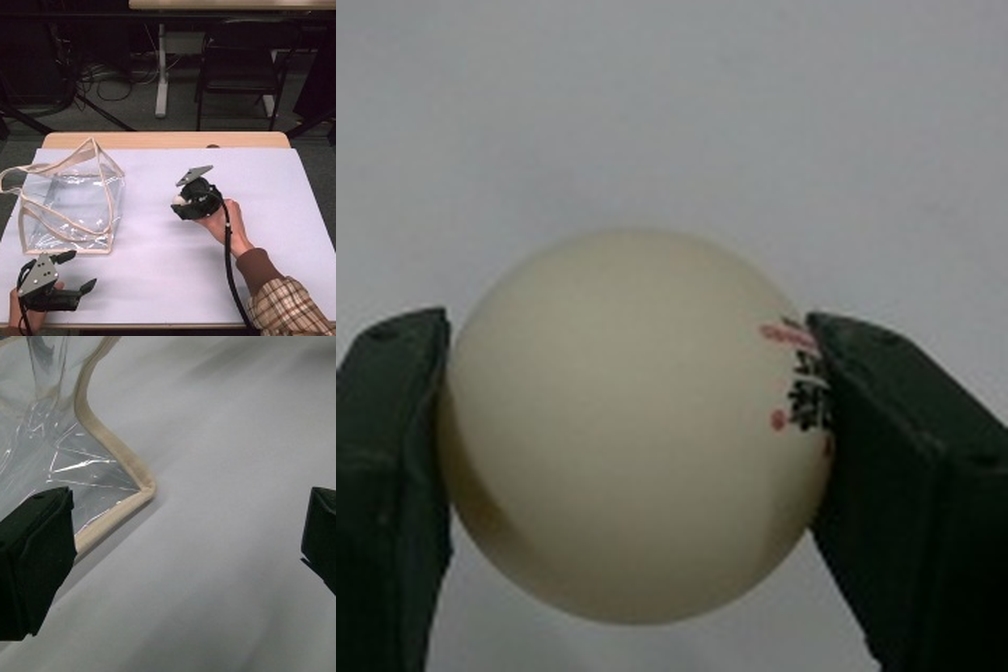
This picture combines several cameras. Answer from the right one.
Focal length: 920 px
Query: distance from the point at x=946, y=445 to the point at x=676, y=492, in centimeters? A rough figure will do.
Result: 2 cm
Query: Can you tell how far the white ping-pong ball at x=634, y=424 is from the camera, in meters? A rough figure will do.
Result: 0.08 m
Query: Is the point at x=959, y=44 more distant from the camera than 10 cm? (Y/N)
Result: Y
